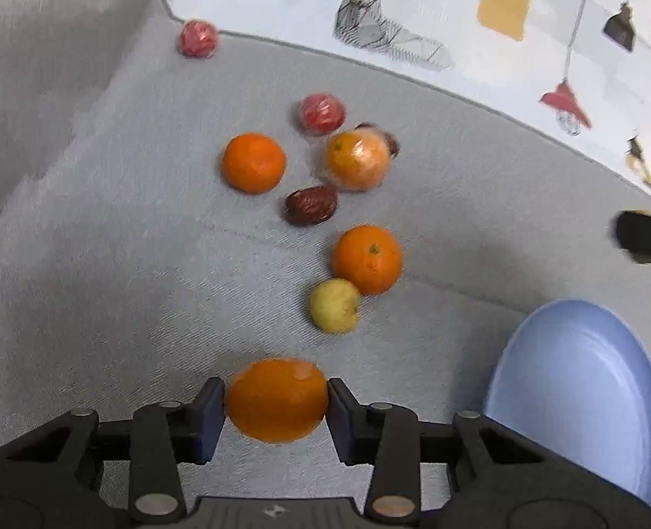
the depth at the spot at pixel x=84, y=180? Its depth is about 21.6 cm.
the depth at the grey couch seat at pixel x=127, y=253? Its depth is about 20.1 cm.
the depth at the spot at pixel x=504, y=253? Its depth is about 27.0 cm.
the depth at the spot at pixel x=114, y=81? Its depth is about 25.1 cm.
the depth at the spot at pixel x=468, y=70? Its depth is about 37.2 cm.
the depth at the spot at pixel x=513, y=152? Its depth is about 33.0 cm.
